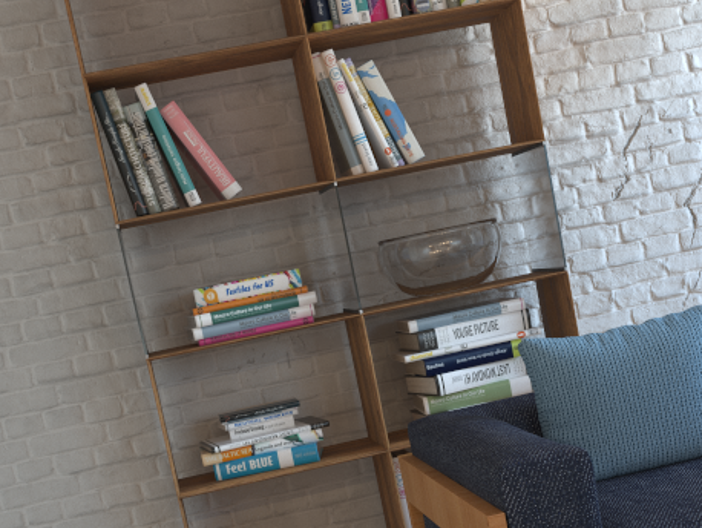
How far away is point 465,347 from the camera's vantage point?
4.16 meters

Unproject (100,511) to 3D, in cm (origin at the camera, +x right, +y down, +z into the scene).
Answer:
(-83, 81, 434)

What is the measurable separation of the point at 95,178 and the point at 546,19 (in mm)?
1575

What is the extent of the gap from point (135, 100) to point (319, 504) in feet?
4.72

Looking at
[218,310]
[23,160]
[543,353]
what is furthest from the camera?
[23,160]

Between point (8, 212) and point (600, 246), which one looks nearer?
point (8, 212)

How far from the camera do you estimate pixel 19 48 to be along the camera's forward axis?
14.3 feet

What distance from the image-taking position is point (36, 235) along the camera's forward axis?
4338mm

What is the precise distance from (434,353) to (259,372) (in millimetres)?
633

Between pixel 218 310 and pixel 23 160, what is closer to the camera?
pixel 218 310

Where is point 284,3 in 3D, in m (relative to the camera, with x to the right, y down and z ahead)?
(-0.20, -0.79, 4.31)

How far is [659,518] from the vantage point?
2.88m

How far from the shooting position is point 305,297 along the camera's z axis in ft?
13.5

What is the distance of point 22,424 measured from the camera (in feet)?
14.2

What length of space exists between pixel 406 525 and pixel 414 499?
0.60m

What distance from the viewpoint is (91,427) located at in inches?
171

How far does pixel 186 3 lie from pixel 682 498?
2.34 m

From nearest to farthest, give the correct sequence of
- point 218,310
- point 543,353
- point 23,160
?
point 543,353
point 218,310
point 23,160

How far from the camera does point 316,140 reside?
4.21 meters

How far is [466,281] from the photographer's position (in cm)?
420

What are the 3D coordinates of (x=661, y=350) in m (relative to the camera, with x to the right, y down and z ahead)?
(0.80, 0.22, 3.44)

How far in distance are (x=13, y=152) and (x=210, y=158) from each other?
0.69 metres

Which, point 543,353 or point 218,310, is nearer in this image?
point 543,353
